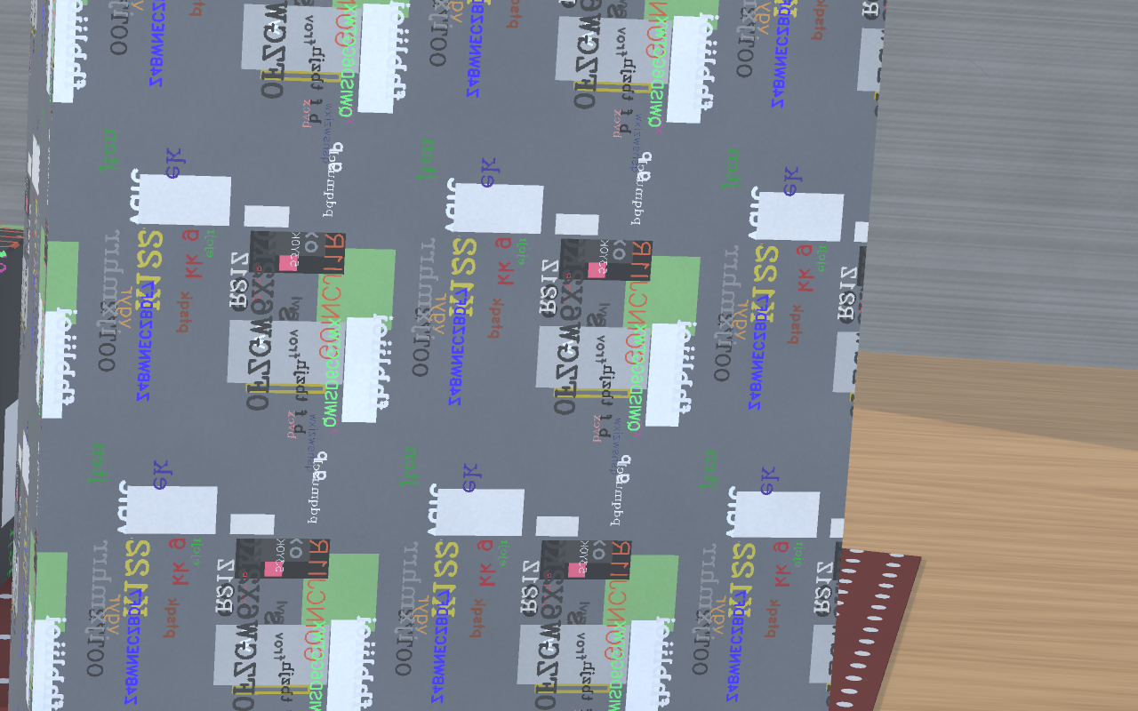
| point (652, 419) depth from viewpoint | 688 millimetres |
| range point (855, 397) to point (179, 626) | 571 millimetres |
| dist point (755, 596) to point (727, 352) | 50 millimetres |
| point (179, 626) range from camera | 677 millimetres |
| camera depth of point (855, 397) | 1219 millimetres |
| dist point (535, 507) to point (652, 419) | 28 millimetres |
